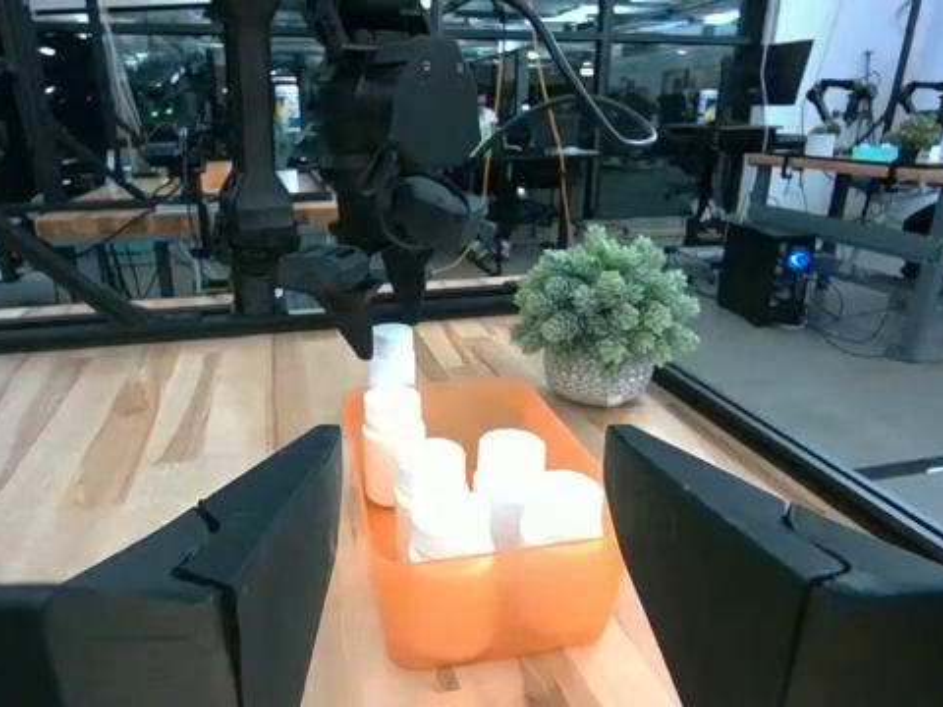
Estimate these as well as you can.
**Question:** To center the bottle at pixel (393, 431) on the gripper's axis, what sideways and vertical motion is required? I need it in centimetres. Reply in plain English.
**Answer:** You'd move 3.0 centimetres left and 13.0 centimetres down.

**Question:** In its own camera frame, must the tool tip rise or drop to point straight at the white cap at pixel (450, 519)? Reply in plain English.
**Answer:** Camera frame says down.

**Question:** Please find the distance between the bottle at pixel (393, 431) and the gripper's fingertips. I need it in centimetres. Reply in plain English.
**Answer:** I estimate 29.2 centimetres.

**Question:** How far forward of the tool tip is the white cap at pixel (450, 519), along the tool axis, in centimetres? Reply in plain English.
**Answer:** Around 16.0 centimetres to go.

